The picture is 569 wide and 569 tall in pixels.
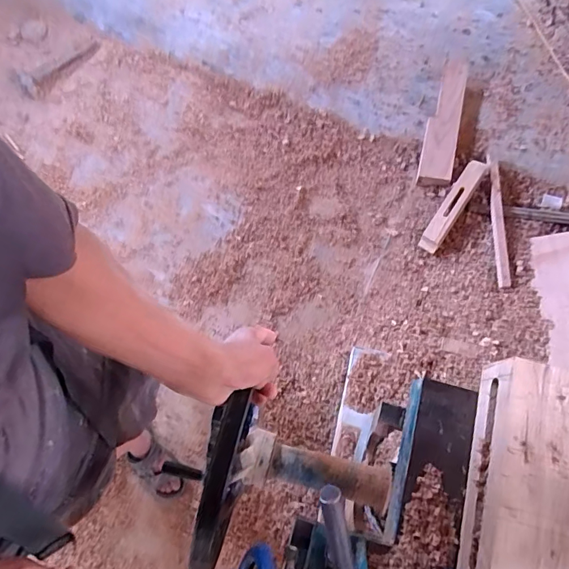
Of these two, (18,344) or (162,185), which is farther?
(162,185)

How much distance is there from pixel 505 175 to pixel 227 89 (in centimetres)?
111.0

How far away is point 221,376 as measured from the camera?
0.453 m

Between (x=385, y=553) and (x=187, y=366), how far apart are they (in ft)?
1.014

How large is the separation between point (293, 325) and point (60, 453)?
40.11 inches

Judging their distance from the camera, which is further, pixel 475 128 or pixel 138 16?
pixel 138 16

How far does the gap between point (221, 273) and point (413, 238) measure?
0.668m

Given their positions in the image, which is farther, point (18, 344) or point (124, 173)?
point (124, 173)

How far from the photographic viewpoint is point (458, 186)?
1482 mm

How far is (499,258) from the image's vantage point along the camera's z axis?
1389 mm

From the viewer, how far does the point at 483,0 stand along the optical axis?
6.080ft

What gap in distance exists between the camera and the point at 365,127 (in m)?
1.673

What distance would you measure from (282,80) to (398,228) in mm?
764

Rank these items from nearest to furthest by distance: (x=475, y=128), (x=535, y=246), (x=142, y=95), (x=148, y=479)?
(x=148, y=479)
(x=535, y=246)
(x=475, y=128)
(x=142, y=95)

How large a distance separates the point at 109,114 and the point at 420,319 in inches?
54.93

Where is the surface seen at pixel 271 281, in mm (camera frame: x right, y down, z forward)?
(-43, -9, 1452)

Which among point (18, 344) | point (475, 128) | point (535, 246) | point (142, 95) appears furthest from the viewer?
point (142, 95)

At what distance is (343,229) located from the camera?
59.69 inches

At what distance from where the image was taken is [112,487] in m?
1.259

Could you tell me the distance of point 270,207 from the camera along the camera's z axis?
5.074ft

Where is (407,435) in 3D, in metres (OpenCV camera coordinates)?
(0.158, 0.195, 0.546)

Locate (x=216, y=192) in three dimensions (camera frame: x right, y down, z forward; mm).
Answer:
(-243, -327, 1562)

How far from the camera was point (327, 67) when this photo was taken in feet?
5.693
